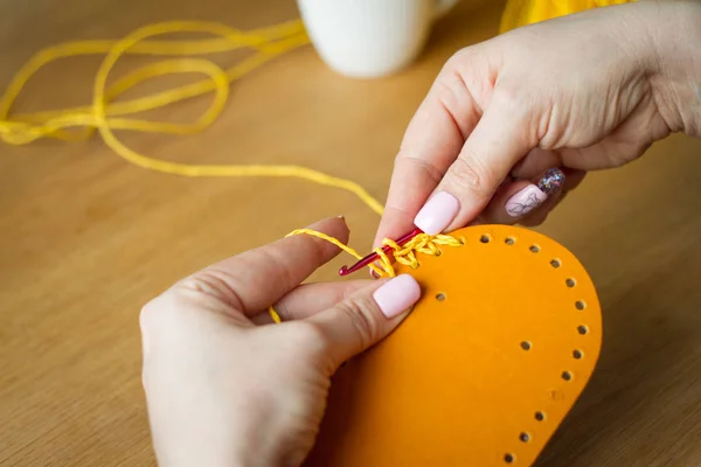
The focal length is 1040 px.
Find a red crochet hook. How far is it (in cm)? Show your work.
Location: (376, 256)
Endpoints: (339, 274), (422, 230)
Apparent size = sqrt((422 - 339)^2 + (274 - 230)^2) = 94 px
Physical size: about 3.2 cm
Depth = focal length * physical size / apparent size = 1040 * 3.2 / 94 = 35.4 cm
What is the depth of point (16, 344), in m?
0.41
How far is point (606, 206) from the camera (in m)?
0.43
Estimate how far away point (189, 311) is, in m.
0.32
